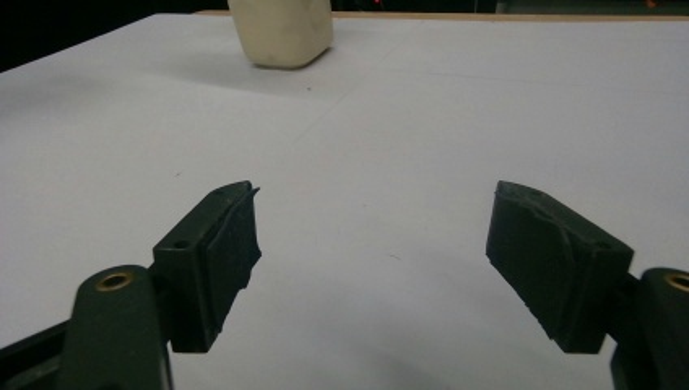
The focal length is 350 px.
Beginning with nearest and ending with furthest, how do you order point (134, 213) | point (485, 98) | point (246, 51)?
point (134, 213) < point (485, 98) < point (246, 51)

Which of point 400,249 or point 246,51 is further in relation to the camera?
point 246,51

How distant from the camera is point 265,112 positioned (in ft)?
0.957

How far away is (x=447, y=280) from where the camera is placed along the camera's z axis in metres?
0.154

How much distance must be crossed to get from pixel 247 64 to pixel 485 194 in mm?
300

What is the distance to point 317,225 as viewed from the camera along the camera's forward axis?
188 millimetres

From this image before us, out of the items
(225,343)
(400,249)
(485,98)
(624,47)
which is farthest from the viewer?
(624,47)

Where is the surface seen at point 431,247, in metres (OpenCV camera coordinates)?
(0.042, 0.025, 0.168)

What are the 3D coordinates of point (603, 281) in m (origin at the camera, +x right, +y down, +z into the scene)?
(0.053, 0.017, 0.071)

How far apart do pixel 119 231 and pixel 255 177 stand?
0.084 meters

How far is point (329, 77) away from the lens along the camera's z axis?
33.0cm

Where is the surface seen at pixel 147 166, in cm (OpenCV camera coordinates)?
(-14.1, -2.1, 25.2)

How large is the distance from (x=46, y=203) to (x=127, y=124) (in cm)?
10.2

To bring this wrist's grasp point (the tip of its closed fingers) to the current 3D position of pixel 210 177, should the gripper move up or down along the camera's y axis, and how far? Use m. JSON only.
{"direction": "up", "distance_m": 0.020}

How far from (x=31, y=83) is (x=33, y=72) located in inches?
1.96

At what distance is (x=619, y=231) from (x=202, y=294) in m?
0.181

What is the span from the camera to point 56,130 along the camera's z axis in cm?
31.8

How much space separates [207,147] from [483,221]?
0.198 m

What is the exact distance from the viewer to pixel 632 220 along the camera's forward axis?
0.542 feet

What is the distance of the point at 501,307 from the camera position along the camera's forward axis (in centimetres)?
14.2

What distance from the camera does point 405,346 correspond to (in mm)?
135

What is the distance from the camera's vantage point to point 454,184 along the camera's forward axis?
7.81 inches

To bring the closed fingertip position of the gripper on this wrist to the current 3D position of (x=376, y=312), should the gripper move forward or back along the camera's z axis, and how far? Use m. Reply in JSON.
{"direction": "forward", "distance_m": 0.035}

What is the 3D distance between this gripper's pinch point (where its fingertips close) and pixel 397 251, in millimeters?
62

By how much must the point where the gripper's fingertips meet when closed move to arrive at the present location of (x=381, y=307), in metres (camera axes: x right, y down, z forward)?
(0.007, 0.039, 0.036)

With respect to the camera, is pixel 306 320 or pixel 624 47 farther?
pixel 624 47

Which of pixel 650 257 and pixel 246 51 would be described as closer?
pixel 650 257
